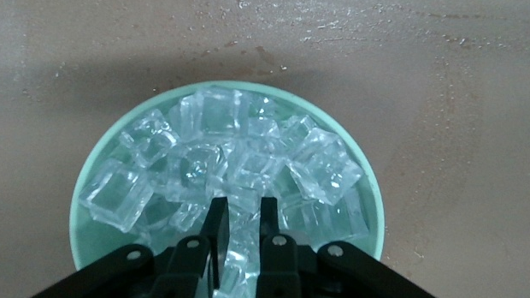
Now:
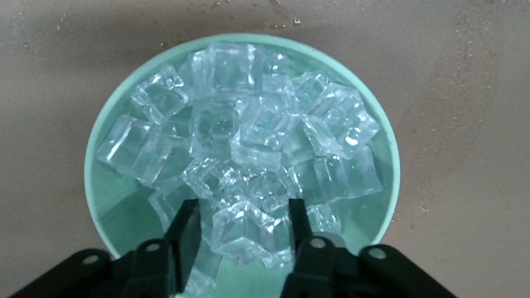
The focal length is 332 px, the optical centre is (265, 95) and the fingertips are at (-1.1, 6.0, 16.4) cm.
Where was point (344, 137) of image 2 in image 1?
[328, 182]
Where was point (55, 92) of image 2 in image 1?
[50, 136]
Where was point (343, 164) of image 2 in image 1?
[328, 209]
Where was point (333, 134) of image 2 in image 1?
[316, 179]
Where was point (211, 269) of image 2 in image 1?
out of view
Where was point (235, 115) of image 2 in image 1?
[221, 158]
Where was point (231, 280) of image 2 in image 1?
out of view
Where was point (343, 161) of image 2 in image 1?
[327, 205]
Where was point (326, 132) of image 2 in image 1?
[310, 177]
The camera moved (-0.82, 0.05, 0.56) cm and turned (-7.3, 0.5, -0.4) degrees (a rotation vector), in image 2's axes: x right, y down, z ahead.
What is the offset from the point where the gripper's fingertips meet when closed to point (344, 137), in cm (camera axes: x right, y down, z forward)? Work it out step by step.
Match in image 1: (328, 182)
Lens distortion: small
Corrected for the turn = (328, 182) rotated by (7.3, -0.5, 0.4) degrees = (323, 138)
Shift in x = 323 - 344 = -21 px
Pixels from centre = 323 - 265 = 58 px
Depth = (focal length · move right - pixels from centre · move ahead) / shift = (332 · (-0.82) - 58 · 0.56) / (-21) = (-272.24 - 32.48) / (-21) = -304.72 / (-21) = 14.5 cm
Right of the camera = (x - centre x) · depth / focal length = (344 - 265) · 14.5 / 332 = 3.5 cm
Down from the camera = (y - centre y) · depth / focal length = (137 - 95) · 14.5 / 332 = 1.8 cm
From the fingertips = (right, down, depth) - fingertips = (3.5, 1.8, 14.5) - (-1.1, 6.0, 16.4) = (4.6, -4.2, -1.9) cm
If I closed now, would that point be between the fingertips? no
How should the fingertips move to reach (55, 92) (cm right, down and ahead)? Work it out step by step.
Match in image 1: (50, 136)
Lens distortion: small
Corrected for the turn = (50, 136) rotated by (7.3, -0.5, 0.4) degrees = (47, 92)
Shift in x = 47 - 55 = -8 px, too small to triangulate
Depth ≈ 18.1 cm
Right of the camera = (x - centre x) · depth / focal length = (55 - 265) · 18.1 / 332 = -11.4 cm
Down from the camera = (y - centre y) · depth / focal length = (92 - 95) · 18.1 / 332 = -0.2 cm
From the fingertips = (right, down, depth) - fingertips = (-11.4, -0.2, 18.1) - (-1.1, 6.0, 16.4) = (-10.3, -6.2, 1.7) cm
If I closed now, would that point be between the fingertips? no
